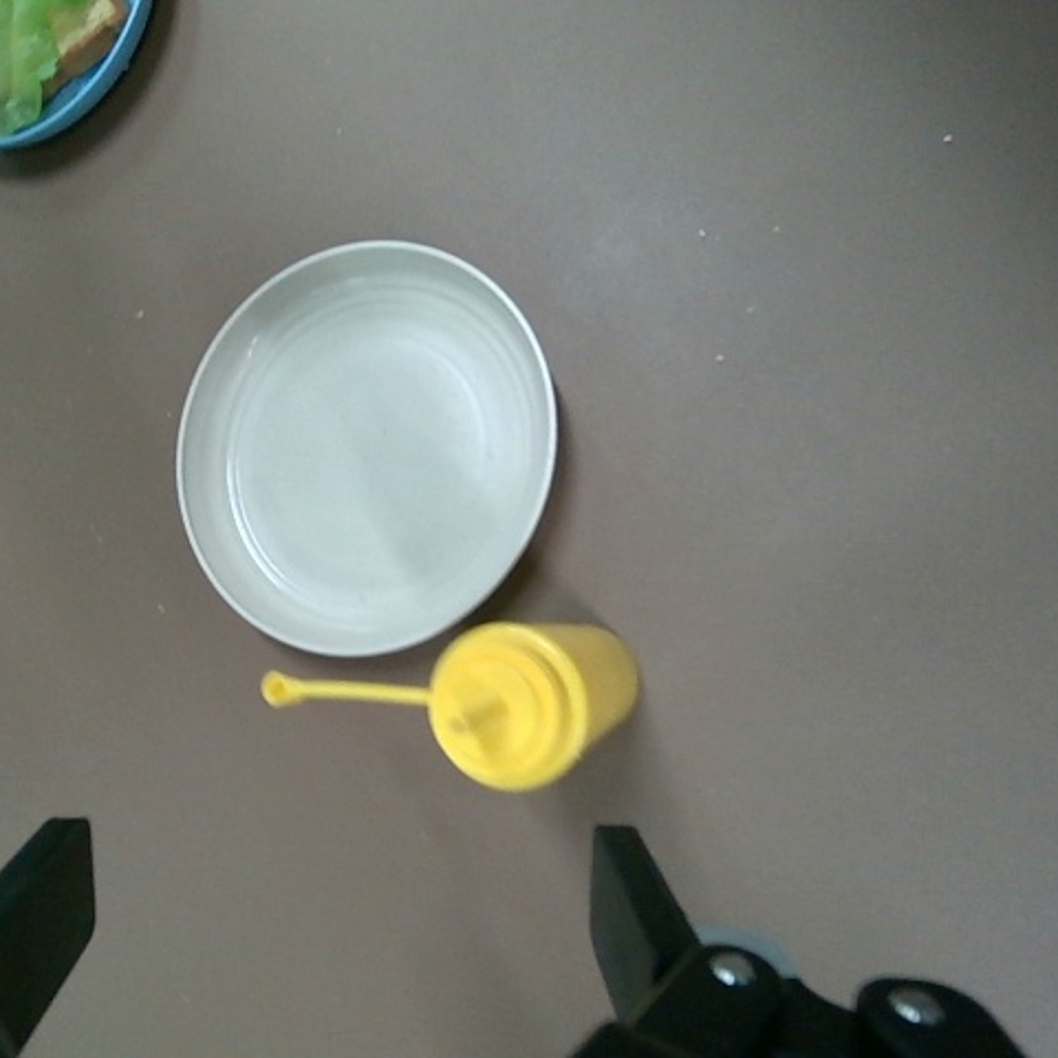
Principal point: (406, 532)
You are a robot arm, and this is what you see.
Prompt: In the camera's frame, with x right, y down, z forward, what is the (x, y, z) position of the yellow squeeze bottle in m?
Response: (0.031, 0.045, 0.231)

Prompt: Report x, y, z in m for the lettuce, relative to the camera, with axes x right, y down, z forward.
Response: (-0.245, -0.295, 0.510)

